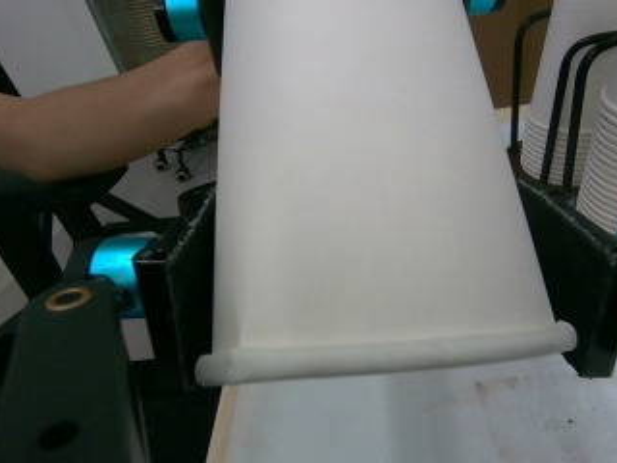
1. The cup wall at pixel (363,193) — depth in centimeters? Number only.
7.9
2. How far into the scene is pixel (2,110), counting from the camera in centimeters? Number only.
37.0
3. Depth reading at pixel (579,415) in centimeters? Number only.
20.0
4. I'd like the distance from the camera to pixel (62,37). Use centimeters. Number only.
240.7
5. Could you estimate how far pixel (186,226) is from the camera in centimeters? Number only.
8.5
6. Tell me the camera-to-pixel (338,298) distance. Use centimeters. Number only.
7.2
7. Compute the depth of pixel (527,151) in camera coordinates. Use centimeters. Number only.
34.7
